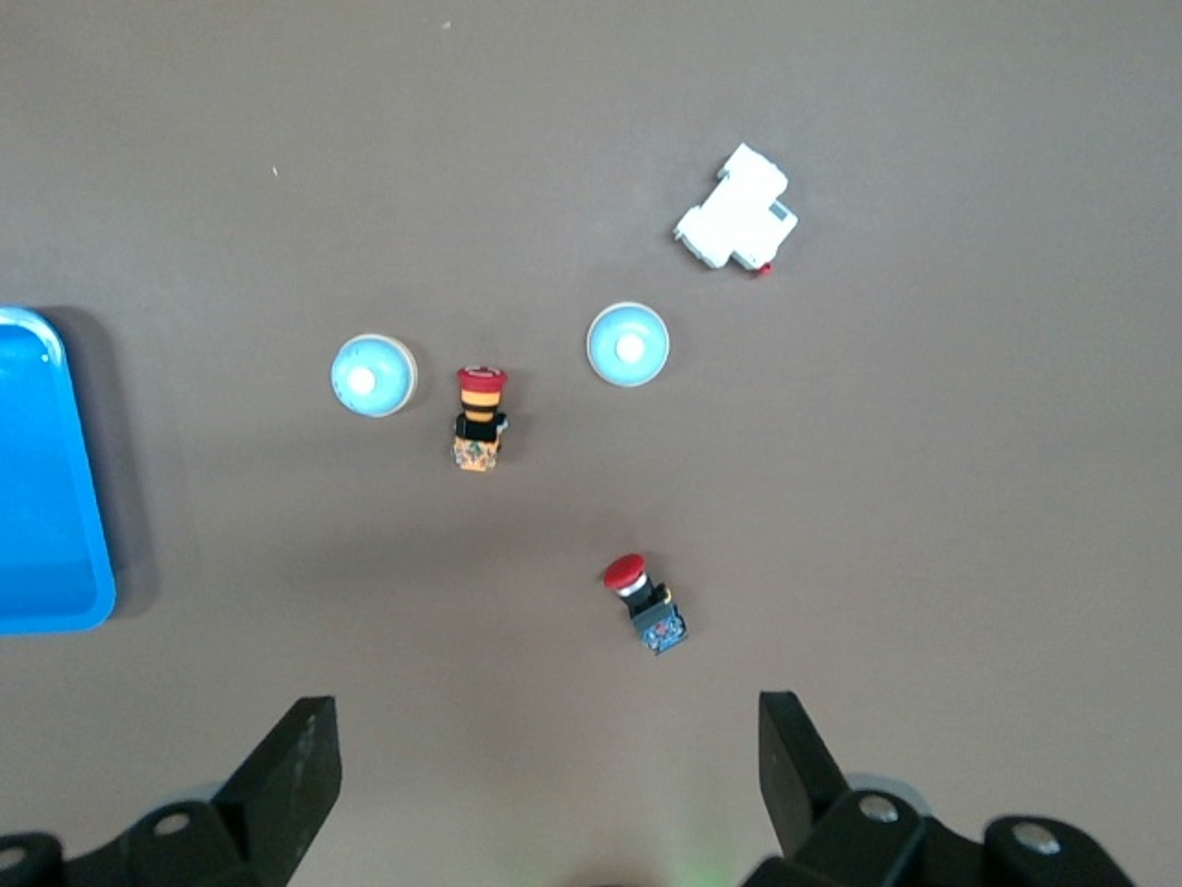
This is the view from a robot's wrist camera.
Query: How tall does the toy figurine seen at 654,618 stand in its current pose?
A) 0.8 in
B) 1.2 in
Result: B) 1.2 in
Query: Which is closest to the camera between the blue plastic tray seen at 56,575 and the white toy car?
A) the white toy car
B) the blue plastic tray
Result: A) the white toy car
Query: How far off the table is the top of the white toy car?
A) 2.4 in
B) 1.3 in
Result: B) 1.3 in
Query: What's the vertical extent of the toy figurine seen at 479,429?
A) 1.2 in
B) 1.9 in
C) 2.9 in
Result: A) 1.2 in
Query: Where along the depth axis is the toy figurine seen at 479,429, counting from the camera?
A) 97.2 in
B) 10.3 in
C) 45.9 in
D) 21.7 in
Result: D) 21.7 in
